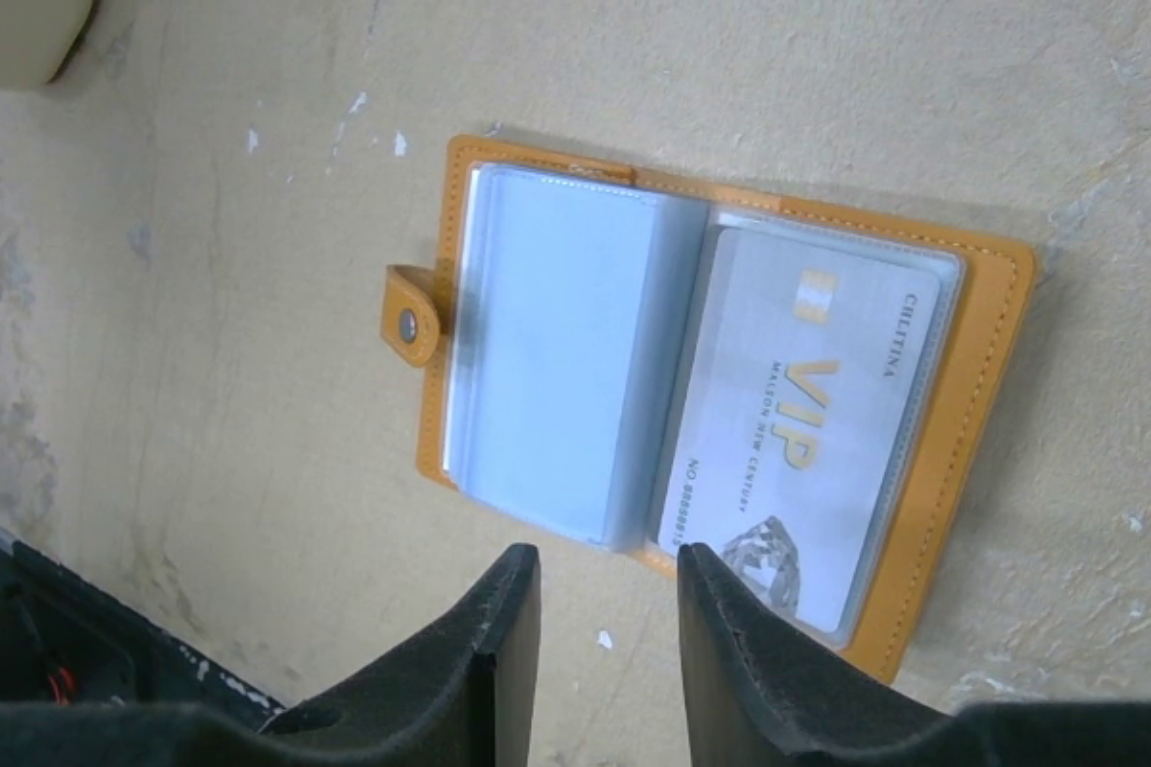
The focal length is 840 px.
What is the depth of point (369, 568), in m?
0.30
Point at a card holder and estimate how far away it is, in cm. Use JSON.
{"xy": [710, 353], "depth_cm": 20.4}
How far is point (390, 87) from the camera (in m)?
0.25
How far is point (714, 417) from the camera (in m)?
0.21
